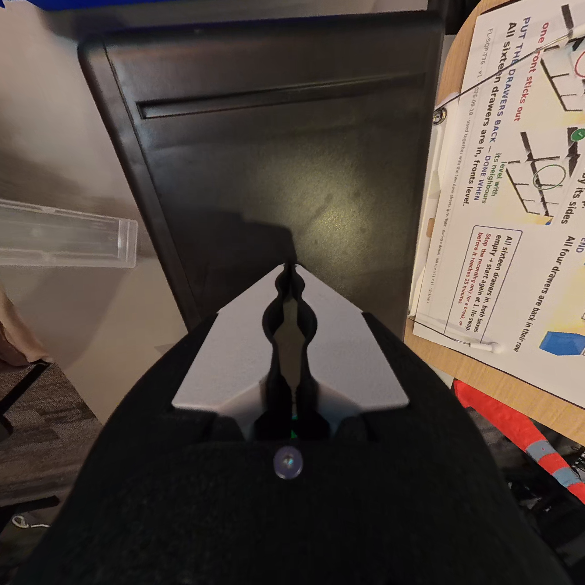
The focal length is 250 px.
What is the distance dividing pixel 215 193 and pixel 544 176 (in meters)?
0.23

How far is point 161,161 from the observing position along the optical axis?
11.8 cm

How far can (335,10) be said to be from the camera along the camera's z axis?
0.26 metres

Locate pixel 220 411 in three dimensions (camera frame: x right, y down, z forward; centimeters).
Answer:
(-1.8, 3.0, 6.3)

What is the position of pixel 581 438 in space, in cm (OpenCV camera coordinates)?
(25.8, 13.1, 21.9)

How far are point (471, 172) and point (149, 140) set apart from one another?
0.783 feet

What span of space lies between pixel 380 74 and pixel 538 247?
0.18 m

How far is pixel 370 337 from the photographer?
0.09 meters

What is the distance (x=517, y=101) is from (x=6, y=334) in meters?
0.70

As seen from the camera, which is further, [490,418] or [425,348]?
[490,418]

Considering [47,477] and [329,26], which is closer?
[329,26]

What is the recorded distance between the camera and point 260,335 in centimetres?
8.5

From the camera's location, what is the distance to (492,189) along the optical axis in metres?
0.20

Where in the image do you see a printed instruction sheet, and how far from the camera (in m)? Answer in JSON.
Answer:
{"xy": [512, 189], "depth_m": 0.193}

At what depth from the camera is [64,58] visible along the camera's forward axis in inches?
9.65

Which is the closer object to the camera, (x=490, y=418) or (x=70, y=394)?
(x=70, y=394)

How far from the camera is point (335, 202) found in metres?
0.14

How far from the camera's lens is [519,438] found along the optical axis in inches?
51.98

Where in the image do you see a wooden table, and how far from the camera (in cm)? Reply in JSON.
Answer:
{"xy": [443, 357], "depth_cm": 29.6}
